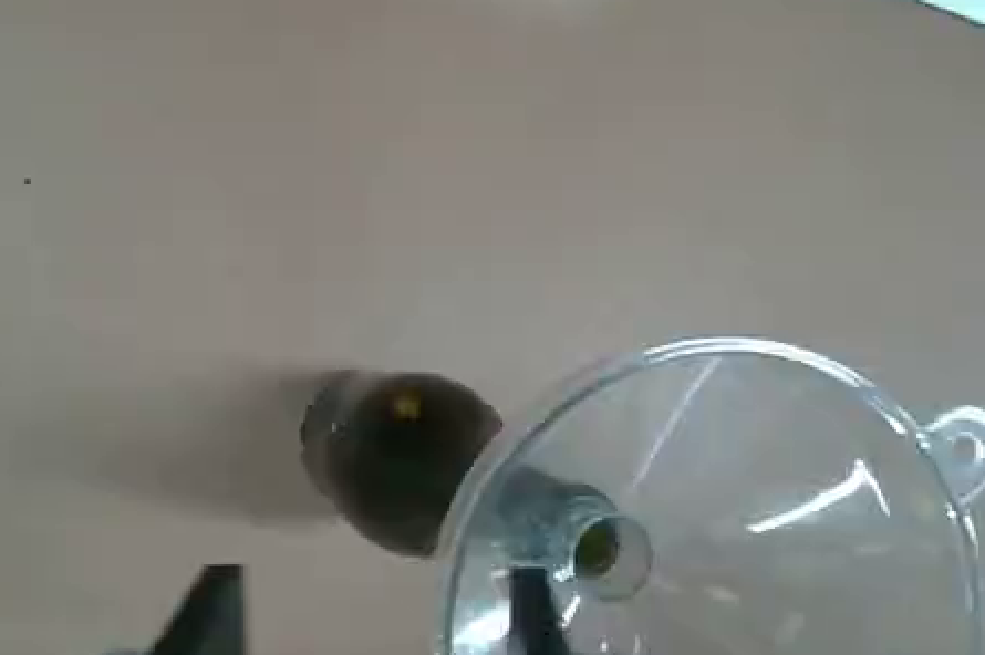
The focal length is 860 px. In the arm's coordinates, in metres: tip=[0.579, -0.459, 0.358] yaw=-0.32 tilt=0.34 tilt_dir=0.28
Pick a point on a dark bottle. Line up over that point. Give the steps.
Dark bottle: pixel (403, 454)
Going straight down, the gripper lands at: (246, 453)
Error right in the image ≈ 0.054 m
Error up in the image ≈ 0.011 m
Image right, in the arm's axes = (cos(yaw), sin(yaw)) = (cos(-0.32), sin(-0.32)) = (0.949, -0.315)
Image up, in the arm's axes = (-sin(yaw), cos(yaw)) = (0.315, 0.949)
Move = error right × image right + error up × image up = 0.054 × (0.949, -0.315) + 0.011 × (0.315, 0.949) = (0.055, -0.007) m
New position = tip + move = (0.579, -0.459) + (0.055, -0.007) = (0.634, -0.466) m
Length of the move = √(0.055² + (-0.007)²) = 0.055 m
Lined up to begin with (within 0.02 m)? 0.055 ≥ 0.02, so no
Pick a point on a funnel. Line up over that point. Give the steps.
Funnel: pixel (720, 552)
Going straight down, the gripper lands at: (246, 453)
Error right in the image ≈ 0.104 m
Error up in the image ≈ -0.005 m
Image right, in the arm's axes = (cos(yaw), sin(yaw)) = (cos(-0.32), sin(-0.32)) = (0.949, -0.315)
Image up, in the arm's axes = (-sin(yaw), cos(yaw)) = (0.315, 0.949)
Move = error right × image right + error up × image up = 0.104 × (0.949, -0.315) + (-0.005) × (0.315, 0.949) = (0.097, -0.038) m
New position = tip + move = (0.579, -0.459) + (0.097, -0.038) = (0.676, -0.497) m
Length of the move = √(0.097² + (-0.038)²) = 0.104 m
Lined up to begin with (within 0.02 m)? 0.104 ≥ 0.02, so no
